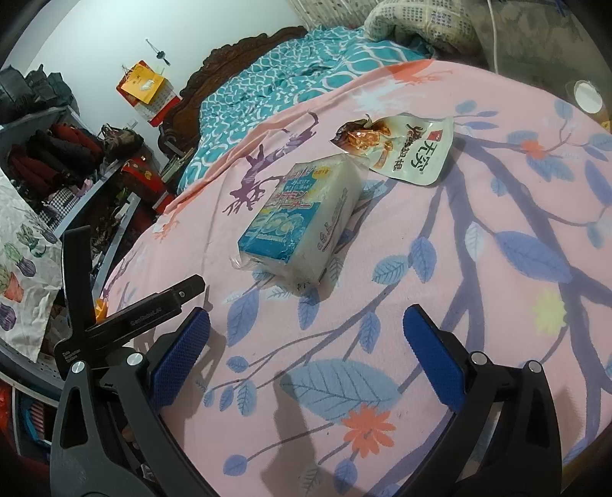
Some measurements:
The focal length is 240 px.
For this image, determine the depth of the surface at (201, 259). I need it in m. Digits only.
0.269

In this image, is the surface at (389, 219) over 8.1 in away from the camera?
No.

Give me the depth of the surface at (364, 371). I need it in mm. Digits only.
107

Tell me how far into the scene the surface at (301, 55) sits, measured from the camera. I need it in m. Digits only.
1.333

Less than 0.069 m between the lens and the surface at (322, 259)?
No.

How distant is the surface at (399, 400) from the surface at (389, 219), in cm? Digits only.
11.6

